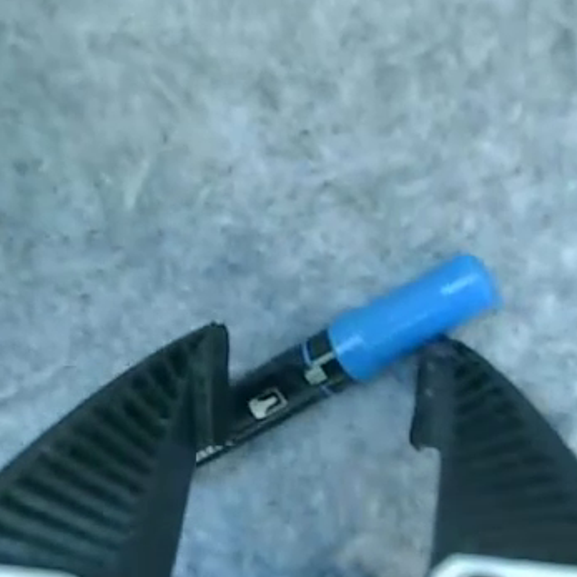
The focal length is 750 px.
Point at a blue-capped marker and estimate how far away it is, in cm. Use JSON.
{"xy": [386, 330], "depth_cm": 11.8}
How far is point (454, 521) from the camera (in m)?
0.086
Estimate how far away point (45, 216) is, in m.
0.134
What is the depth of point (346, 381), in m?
0.123
